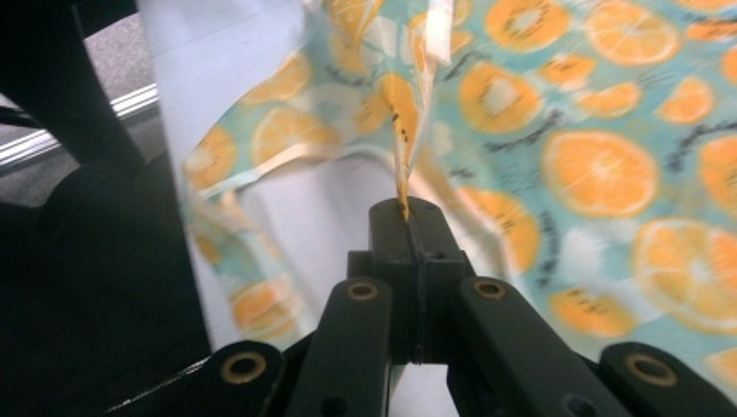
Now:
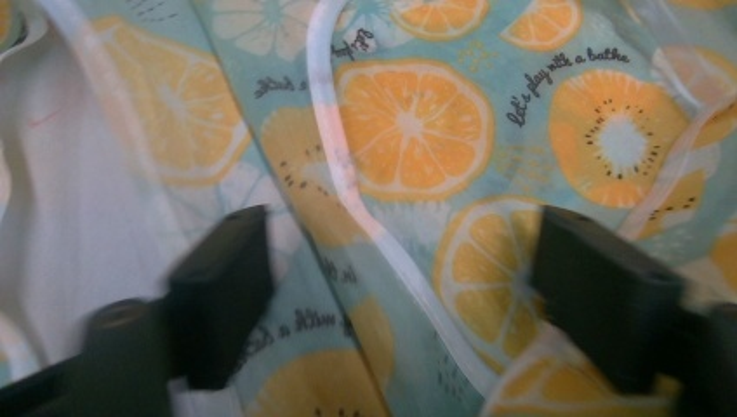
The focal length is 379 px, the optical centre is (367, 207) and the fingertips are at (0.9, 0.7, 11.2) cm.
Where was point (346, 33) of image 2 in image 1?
[544, 113]
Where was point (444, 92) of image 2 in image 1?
[618, 151]
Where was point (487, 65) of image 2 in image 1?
[648, 133]
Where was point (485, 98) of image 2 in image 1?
[649, 154]
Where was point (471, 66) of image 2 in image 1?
[636, 134]
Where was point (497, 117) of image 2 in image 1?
[660, 166]
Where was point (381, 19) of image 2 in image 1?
[566, 104]
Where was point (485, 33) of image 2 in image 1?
[643, 112]
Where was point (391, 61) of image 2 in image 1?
[580, 130]
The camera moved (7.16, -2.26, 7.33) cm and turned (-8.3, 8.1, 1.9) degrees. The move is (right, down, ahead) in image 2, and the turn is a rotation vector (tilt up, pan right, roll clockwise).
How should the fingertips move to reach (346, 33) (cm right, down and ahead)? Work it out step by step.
Match in image 1: (544, 113)
Lens distortion: small
Without the rotation = (544, 113) rotated by (8.3, -8.1, -1.9) degrees = (485, 54)
Parallax in x = 485 - 346 = 139 px
Pixels from centre = 485 - 367 = 118 px
Depth = (focal length · move right - pixels from centre · move ahead) / parallax = (379 · 7.16 - 118 · 7.33) / 139 = (2713.64 - 864.94) / 139 = 1848.7 / 139 = 13.3 cm
Right of the camera = (x - centre x) · depth / focal length = (346 - 367) · 13.3 / 379 = -0.7 cm
Down from the camera = (y - centre y) · depth / focal length = (33 - 207) · 13.3 / 379 = -6.1 cm
From the fingertips = (right, down, depth) - fingertips = (-0.7, -6.1, 13.3) - (0.9, 0.7, 11.2) = (-1.6, -6.8, 2.1) cm
Between the fingers? no
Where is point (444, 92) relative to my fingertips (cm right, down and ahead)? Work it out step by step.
Match in image 1: (618, 151)
Lens distortion: small
Without the rotation = (618, 151) rotated by (8.3, -8.1, -1.9) degrees = (551, 93)
Parallax in x = 551 - 444 = 107 px
Pixels from centre = 551 - 367 = 184 px
Depth = (focal length · move right - pixels from centre · move ahead) / parallax = (379 · 7.16 - 184 · 7.33) / 107 = (2713.64 - 1348.72) / 107 = 1364.92 / 107 = 12.8 cm
Right of the camera = (x - centre x) · depth / focal length = (444 - 367) · 12.8 / 379 = 2.6 cm
Down from the camera = (y - centre y) · depth / focal length = (92 - 207) · 12.8 / 379 = -3.9 cm
From the fingertips = (right, down, depth) - fingertips = (2.6, -3.9, 12.8) - (0.9, 0.7, 11.2) = (1.7, -4.6, 1.6) cm
Between the fingers? no
